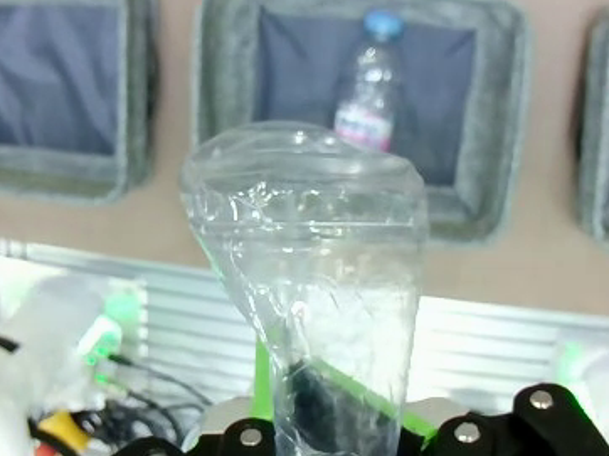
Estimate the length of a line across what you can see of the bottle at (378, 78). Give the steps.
Real size: about 4.4 cm
Edges: (350, 73), (398, 83)
Size in pixels = sqrt((398 - 350)^2 + (83 - 73)^2) = 49 px
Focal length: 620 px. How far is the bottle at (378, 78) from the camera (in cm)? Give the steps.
Depth = focal length * real size / size in pixels = 620 * 4.4 / 49 = 55.7 cm
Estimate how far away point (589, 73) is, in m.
0.516
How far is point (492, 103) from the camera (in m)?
0.550
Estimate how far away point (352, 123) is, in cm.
54.1
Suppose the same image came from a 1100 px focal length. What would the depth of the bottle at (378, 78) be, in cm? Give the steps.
Depth = focal length * real size / size in pixels = 1100 * 4.4 / 49 = 98.8 cm
